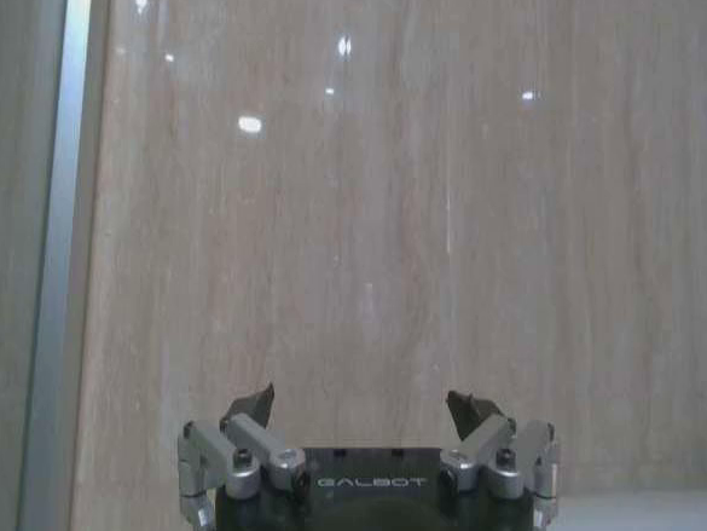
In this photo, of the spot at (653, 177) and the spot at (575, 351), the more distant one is the spot at (653, 177).
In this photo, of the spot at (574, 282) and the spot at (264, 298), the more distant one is the spot at (574, 282).
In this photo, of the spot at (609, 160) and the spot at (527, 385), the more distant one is the spot at (609, 160).
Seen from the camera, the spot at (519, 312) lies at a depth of 53.6 cm.
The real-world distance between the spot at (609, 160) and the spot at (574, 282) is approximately 17.0 cm.
